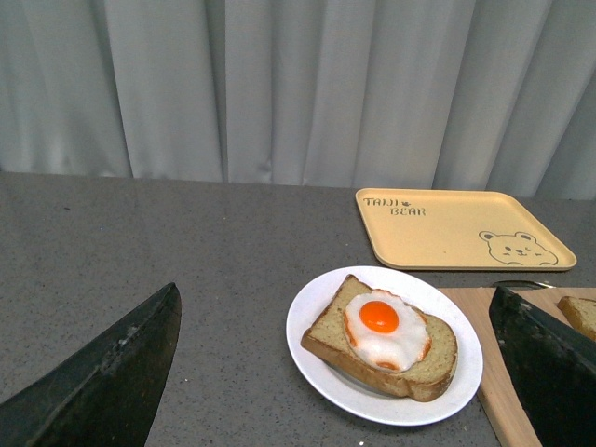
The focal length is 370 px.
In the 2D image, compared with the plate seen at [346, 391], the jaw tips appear higher.
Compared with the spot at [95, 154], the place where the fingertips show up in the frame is lower.
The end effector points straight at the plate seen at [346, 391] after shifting 35 mm right and 233 mm down.
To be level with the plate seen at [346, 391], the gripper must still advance 141 mm.
